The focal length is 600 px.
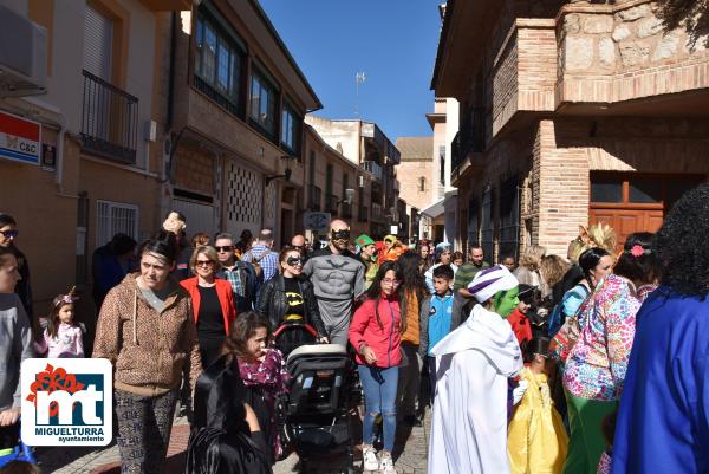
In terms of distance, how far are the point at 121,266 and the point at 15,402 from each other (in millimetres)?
3336

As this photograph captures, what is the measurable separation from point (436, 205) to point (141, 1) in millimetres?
21782

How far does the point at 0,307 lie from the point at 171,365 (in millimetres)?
1060

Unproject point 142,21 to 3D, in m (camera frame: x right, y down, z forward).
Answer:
(-3.67, -3.73, 10.46)

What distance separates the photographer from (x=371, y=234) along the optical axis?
159ft

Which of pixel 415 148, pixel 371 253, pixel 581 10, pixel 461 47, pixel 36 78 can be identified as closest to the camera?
pixel 36 78

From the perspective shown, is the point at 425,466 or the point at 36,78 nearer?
the point at 425,466

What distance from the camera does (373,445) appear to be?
17.7 ft

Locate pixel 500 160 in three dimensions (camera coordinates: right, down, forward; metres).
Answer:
(3.13, -1.65, 12.94)

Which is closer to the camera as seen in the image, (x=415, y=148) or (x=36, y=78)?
(x=36, y=78)

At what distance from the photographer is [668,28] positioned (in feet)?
26.4

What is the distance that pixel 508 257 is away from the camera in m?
9.59

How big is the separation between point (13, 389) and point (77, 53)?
5.67 meters

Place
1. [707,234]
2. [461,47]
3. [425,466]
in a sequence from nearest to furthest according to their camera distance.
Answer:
[707,234] < [425,466] < [461,47]

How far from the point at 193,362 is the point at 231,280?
7.41ft

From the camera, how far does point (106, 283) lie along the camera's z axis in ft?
21.9

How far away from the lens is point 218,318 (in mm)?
5105

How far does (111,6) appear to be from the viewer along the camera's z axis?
9453 millimetres

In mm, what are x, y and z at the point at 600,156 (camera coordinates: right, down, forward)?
(3796, -1238, 9305)

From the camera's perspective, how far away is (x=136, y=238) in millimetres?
10766

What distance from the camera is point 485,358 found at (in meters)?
3.35

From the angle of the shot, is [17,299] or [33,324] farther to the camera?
[33,324]

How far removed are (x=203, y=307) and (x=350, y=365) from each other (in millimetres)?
1382
